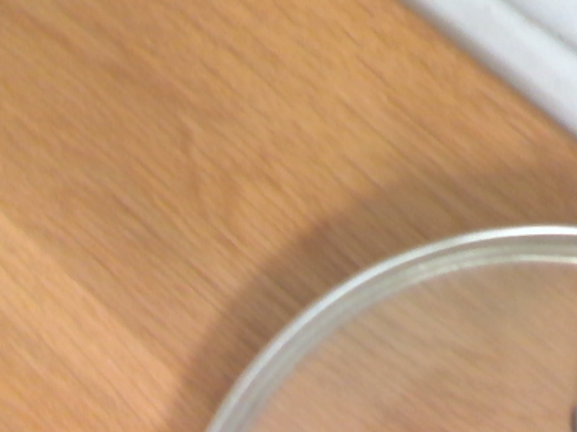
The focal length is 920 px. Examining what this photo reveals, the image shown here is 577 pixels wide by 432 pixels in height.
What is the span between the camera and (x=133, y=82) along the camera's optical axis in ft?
0.783

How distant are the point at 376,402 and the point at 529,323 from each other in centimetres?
3.9

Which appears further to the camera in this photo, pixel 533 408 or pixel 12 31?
pixel 12 31

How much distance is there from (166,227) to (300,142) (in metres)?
0.039

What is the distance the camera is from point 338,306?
212 millimetres

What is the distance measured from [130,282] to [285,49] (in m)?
0.070

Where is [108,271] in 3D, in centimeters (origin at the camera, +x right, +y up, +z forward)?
(-4.3, -1.3, 22.7)

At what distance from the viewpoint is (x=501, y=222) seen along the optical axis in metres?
0.219

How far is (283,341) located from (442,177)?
0.183 feet

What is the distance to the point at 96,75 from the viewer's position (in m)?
0.241

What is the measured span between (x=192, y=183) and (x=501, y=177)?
0.076 meters

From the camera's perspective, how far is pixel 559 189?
0.718 ft

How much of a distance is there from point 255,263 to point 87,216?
44 millimetres

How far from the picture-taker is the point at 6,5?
249 mm

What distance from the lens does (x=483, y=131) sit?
0.224 metres

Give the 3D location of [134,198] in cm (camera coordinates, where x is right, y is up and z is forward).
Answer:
(-3.8, 0.4, 23.1)

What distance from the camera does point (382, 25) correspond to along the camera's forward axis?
0.234m

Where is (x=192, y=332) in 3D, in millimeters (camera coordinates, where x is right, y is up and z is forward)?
(-23, -28, 221)

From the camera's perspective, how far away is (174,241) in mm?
227
